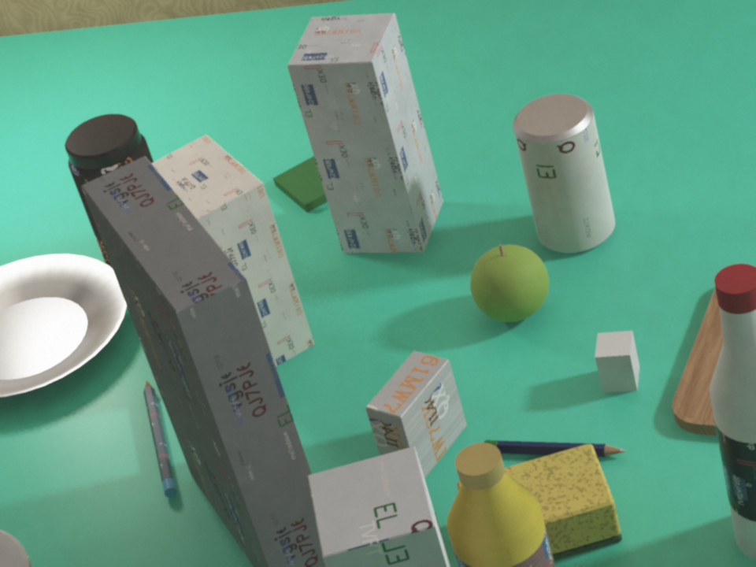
Question: So how far away from us is the surface at (x=65, y=257) in this picture? In feet, please.
Answer: 6.4 ft

Question: Which would the camera see as farther away: the surface at (x=490, y=531) or the box at pixel (x=366, y=132)?
Answer: the box at pixel (x=366, y=132)

Question: Give me the range from the camera to the pencil at pixel (x=549, y=447). In feet, please.
Answer: 5.4 ft

